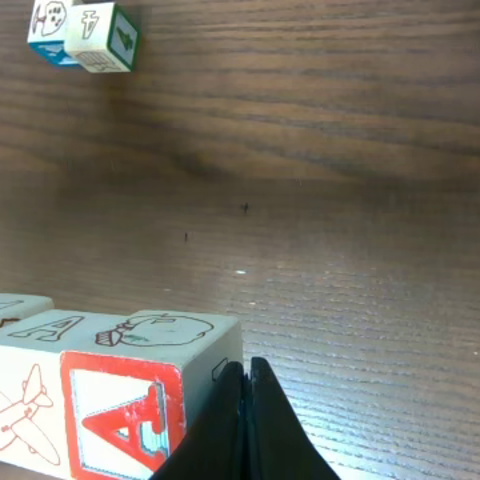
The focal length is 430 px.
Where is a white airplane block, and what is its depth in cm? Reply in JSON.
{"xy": [16, 404], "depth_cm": 9.6}
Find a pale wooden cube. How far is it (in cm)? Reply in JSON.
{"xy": [102, 34], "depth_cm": 24.3}
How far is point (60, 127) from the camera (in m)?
0.28
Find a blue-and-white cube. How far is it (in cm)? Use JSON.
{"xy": [48, 20], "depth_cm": 25.6}
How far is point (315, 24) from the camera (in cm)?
23.7
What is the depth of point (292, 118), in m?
0.23
